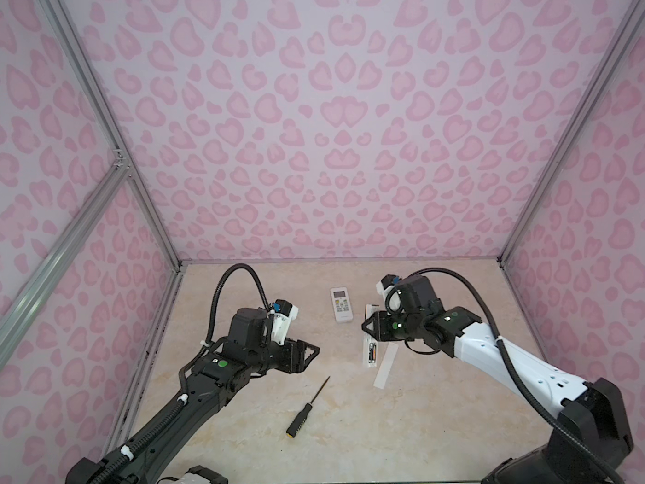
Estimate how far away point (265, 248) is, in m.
1.221
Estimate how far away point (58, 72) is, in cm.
73.3
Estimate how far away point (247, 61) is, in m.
0.799
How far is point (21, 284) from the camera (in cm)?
64.2
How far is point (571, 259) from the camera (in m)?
0.960
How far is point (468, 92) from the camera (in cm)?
85.7
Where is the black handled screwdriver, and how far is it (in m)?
(299, 421), 0.853 m
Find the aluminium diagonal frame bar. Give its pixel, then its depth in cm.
(85, 215), 77.5 cm
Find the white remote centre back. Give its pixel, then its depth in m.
(341, 300), 1.100 m
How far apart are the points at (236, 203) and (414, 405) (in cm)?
78.8
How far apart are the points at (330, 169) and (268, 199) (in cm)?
21.6
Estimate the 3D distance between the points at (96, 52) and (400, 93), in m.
0.704
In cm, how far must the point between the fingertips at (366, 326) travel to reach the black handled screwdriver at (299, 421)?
28.7
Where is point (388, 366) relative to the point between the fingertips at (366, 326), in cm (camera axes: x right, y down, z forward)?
7.6, 12.5, 12.1
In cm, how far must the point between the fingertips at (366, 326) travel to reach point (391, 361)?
19.1
